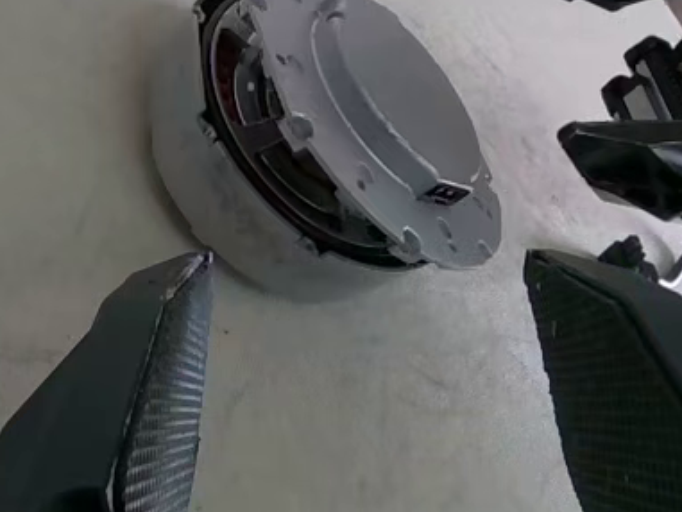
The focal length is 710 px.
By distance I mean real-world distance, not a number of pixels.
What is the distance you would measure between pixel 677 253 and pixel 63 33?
1.031 ft

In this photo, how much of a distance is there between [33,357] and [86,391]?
0.072m

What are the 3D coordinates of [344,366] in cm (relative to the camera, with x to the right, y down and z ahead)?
(0.1, 2.8, 18.3)

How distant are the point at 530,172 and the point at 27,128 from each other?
0.211 meters

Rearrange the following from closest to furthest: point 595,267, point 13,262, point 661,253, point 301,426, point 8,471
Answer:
point 8,471 → point 595,267 → point 13,262 → point 301,426 → point 661,253

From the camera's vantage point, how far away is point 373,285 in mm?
199

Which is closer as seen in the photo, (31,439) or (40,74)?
(31,439)

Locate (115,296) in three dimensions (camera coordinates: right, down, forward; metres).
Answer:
(-0.028, 0.005, 0.086)

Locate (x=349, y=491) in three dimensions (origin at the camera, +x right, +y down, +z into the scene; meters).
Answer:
(0.002, 0.055, 0.169)

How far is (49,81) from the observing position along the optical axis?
15.5 cm

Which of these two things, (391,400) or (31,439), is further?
(391,400)

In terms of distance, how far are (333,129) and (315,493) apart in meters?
0.083

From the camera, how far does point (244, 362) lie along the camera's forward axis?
163 millimetres

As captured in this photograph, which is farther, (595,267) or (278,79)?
(278,79)

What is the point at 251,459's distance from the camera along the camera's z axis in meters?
0.154

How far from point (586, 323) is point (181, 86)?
11.7 cm

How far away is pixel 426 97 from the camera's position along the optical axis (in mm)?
197

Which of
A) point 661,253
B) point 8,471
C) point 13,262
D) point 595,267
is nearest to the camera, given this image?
point 8,471

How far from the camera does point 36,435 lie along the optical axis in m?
0.063

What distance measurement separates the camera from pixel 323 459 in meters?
0.167

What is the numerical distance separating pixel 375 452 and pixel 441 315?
5.4cm

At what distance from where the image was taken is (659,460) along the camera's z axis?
0.070 meters

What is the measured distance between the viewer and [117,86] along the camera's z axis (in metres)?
0.167
